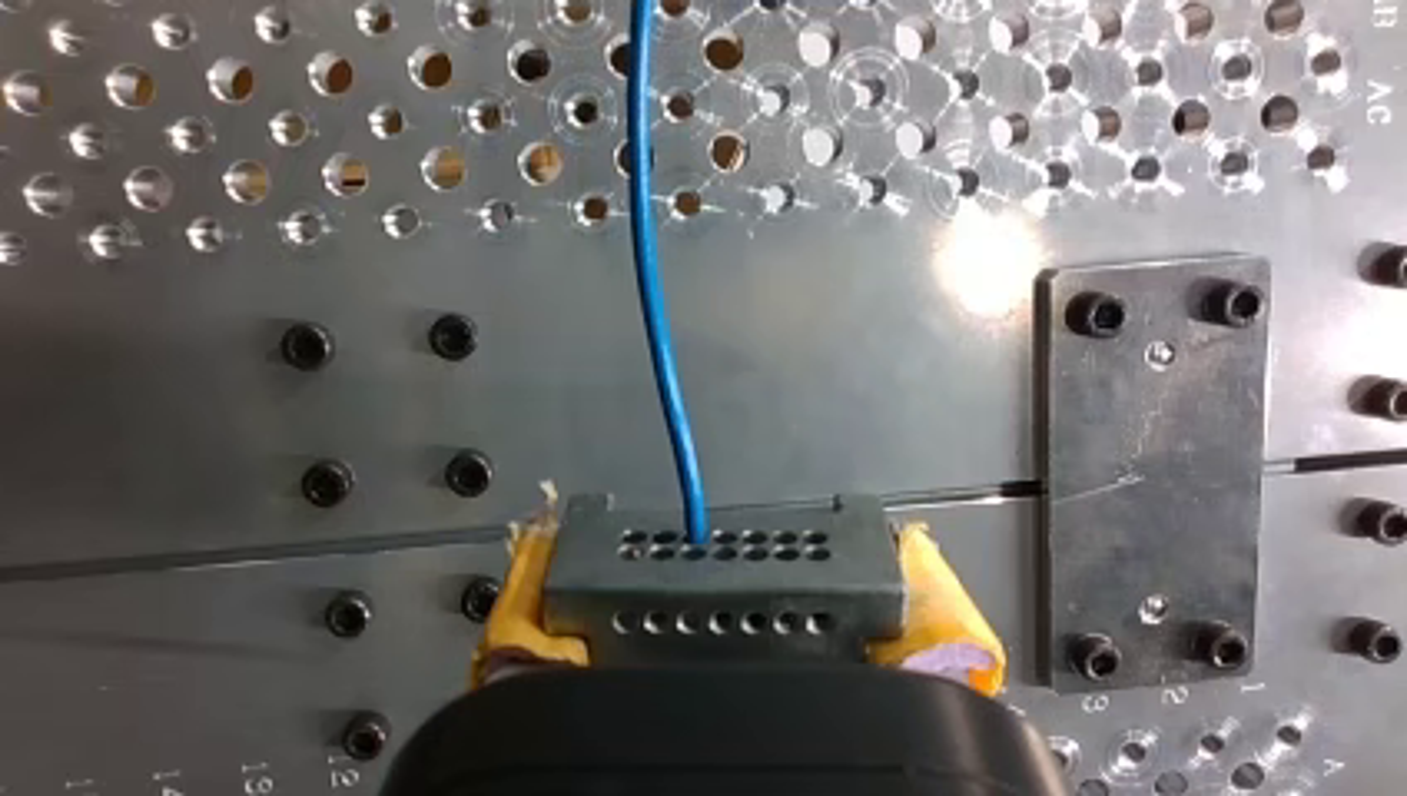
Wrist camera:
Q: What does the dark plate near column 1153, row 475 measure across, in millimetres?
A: 51 mm.
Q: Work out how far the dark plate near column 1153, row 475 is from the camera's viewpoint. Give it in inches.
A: 9.0 in.
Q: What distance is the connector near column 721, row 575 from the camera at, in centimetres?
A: 11.1 cm.
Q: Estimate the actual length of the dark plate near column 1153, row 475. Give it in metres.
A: 0.100 m.
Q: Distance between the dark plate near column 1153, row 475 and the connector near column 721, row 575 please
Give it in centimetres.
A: 15.4 cm.
